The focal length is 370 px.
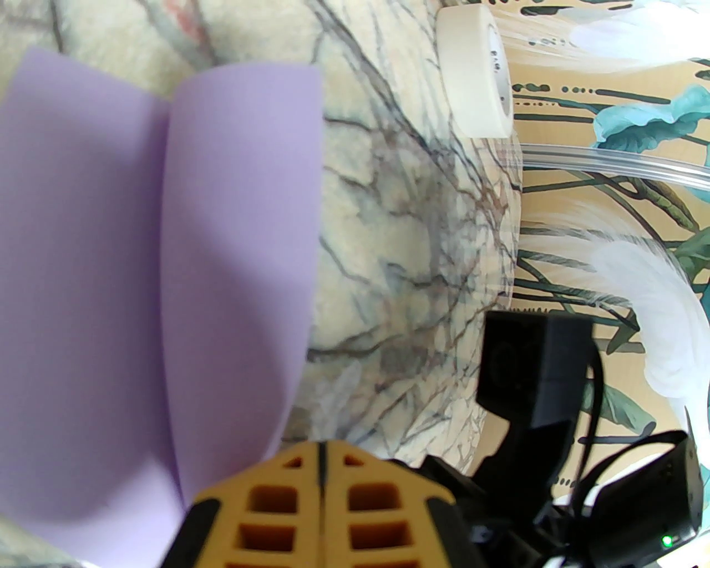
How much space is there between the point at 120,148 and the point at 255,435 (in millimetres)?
73

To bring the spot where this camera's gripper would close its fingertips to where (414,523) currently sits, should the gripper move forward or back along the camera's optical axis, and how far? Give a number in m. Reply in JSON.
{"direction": "back", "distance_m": 0.039}

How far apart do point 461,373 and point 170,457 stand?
310mm

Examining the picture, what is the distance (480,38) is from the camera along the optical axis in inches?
7.70

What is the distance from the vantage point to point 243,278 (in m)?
0.070

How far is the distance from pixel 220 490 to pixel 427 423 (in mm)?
244

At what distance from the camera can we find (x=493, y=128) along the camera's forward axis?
23.9 centimetres

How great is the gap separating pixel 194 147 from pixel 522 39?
19.35 inches

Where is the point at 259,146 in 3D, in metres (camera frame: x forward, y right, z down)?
(0.065, -0.011, -0.024)

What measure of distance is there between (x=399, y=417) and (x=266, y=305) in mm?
178

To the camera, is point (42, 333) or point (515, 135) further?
point (515, 135)

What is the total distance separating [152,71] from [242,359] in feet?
0.236

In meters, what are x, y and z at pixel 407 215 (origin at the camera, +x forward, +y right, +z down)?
(0.191, 0.045, -0.030)

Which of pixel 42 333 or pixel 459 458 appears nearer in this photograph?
pixel 42 333

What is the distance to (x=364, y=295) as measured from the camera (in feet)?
0.536

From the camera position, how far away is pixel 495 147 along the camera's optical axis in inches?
14.85

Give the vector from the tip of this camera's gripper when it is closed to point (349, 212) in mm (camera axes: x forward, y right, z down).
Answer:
(56, 16, -70)

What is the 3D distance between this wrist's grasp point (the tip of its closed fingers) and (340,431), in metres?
0.079

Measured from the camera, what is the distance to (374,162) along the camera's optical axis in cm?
15.9

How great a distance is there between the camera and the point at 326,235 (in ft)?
0.451

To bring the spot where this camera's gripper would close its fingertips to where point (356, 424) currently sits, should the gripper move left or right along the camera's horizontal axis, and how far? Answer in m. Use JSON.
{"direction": "right", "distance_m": 0.023}

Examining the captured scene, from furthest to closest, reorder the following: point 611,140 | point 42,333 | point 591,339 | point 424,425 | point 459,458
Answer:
point 611,140 > point 459,458 > point 424,425 > point 591,339 > point 42,333

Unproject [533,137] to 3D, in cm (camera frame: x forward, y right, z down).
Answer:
(58.4, 40.6, -25.9)

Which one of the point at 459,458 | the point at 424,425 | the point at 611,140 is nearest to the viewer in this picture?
the point at 424,425

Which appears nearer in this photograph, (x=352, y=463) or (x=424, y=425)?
(x=352, y=463)

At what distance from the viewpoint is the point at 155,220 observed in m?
0.082

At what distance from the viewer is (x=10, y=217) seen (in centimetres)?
5.3
